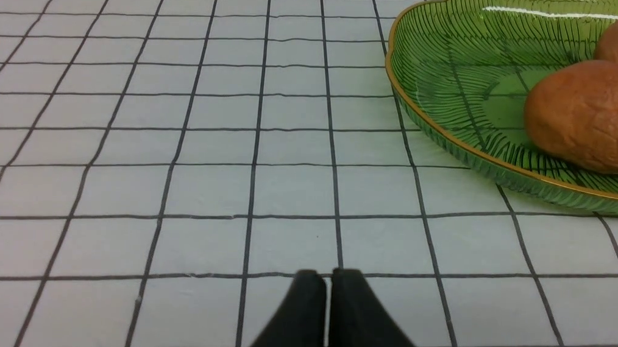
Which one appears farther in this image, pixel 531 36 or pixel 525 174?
pixel 531 36

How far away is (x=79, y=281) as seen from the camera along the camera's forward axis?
25.8 cm

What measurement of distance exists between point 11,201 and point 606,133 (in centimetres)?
31.5

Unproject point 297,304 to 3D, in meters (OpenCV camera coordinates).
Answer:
(-0.002, 0.023, 0.097)

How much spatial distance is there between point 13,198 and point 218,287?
12.8 centimetres

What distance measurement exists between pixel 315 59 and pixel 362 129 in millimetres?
93

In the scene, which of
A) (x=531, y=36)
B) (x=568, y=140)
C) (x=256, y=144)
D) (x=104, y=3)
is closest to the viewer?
(x=568, y=140)

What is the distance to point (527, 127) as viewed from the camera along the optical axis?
1.052 ft

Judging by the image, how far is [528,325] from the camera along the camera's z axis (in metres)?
0.25

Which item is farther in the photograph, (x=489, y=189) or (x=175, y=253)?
(x=489, y=189)

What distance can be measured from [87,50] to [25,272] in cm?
21.1

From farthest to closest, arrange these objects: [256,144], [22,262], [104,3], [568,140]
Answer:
1. [104,3]
2. [256,144]
3. [568,140]
4. [22,262]

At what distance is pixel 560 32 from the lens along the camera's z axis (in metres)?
0.42

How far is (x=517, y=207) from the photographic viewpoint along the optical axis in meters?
0.30

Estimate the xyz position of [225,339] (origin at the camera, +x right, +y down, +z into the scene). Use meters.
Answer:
(-0.036, 0.071, 0.237)

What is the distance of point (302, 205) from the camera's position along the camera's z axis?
0.30 meters

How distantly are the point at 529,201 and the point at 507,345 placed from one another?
0.10 m

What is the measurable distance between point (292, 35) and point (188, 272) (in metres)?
0.25

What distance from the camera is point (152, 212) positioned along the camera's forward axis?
29.2 centimetres

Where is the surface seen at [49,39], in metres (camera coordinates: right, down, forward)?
(-0.198, -0.102, 0.425)

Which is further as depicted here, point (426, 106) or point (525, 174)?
point (426, 106)

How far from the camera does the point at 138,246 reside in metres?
0.28

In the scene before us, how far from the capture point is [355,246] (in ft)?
0.91
